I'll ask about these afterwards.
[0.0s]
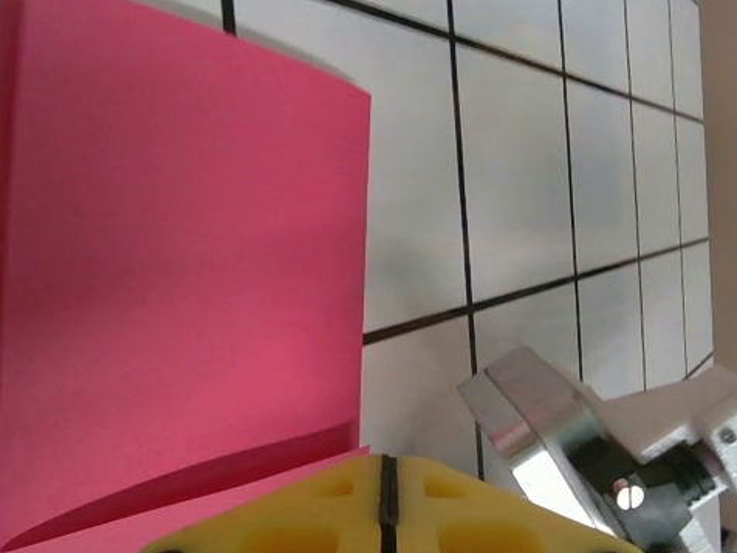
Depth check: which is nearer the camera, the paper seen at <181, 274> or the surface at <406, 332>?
the paper seen at <181, 274>

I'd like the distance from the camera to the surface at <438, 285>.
214 mm

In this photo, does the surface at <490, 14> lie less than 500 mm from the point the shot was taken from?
yep

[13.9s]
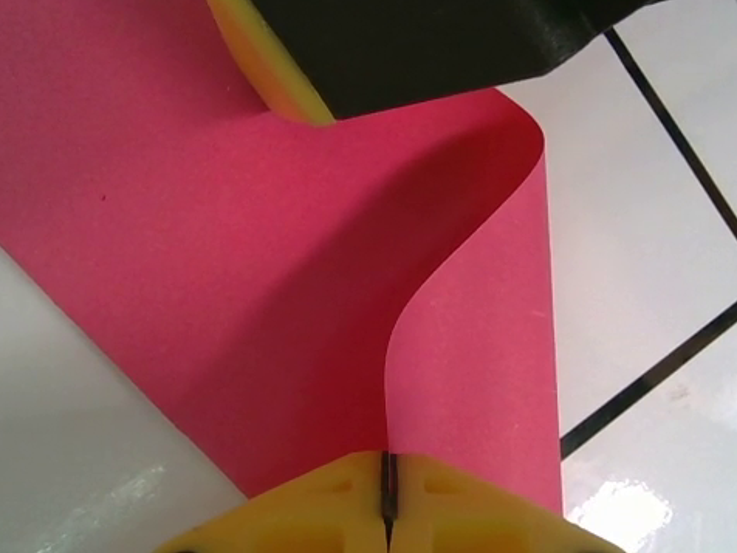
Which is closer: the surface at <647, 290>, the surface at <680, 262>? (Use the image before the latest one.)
the surface at <647, 290>

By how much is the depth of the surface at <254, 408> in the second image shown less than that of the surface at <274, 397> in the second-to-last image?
42 mm

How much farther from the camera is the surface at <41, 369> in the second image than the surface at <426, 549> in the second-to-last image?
46 mm

